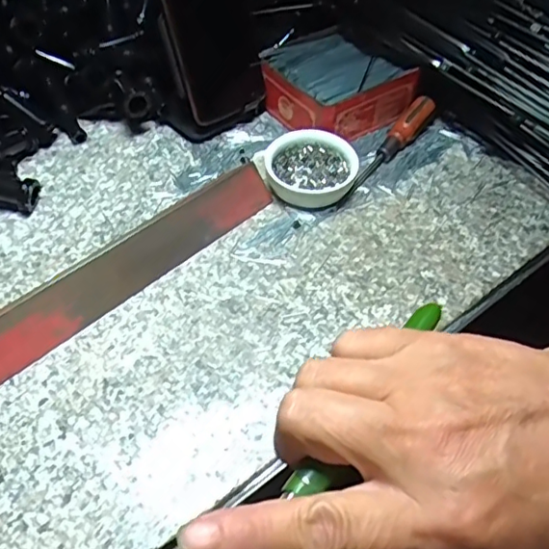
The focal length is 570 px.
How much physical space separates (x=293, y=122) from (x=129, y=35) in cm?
17.3

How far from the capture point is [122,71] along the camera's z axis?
0.497m

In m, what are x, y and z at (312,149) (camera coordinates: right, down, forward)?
(0.032, -0.104, 0.478)

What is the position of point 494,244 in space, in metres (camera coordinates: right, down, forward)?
(0.169, -0.023, 0.441)

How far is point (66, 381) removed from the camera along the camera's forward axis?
0.350 m

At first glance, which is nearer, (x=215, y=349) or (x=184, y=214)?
(x=215, y=349)

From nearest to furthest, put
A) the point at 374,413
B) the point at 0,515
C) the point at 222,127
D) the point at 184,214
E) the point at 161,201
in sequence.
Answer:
the point at 374,413 → the point at 0,515 → the point at 184,214 → the point at 161,201 → the point at 222,127

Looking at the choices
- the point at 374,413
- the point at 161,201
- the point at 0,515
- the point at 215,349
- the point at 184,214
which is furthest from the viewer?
the point at 161,201

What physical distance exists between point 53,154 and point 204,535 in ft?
1.314

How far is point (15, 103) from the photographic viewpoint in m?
0.474

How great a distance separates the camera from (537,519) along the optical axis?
0.171 meters

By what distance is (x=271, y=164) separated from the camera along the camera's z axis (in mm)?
457

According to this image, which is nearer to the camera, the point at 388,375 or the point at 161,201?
the point at 388,375

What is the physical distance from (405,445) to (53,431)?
23.0 centimetres

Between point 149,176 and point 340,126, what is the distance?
169mm

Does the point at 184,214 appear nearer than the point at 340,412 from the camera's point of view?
No

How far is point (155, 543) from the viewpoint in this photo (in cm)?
29.4

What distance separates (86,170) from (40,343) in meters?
0.174

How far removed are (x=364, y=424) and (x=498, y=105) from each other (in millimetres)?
388

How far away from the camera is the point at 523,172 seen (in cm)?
49.0

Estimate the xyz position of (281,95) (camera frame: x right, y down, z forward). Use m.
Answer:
(0.006, -0.156, 0.502)

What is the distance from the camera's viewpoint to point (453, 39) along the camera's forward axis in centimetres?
50.8

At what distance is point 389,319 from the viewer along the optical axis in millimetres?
392
